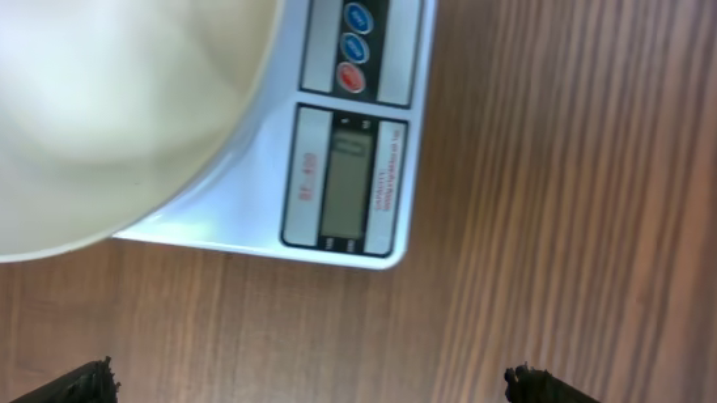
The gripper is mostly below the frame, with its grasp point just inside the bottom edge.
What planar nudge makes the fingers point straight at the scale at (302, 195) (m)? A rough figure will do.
left: 0.01 metres, up: 0.00 metres

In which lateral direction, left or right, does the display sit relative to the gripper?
right

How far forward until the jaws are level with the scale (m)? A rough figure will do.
0.12 metres

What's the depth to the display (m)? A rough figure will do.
0.20 metres

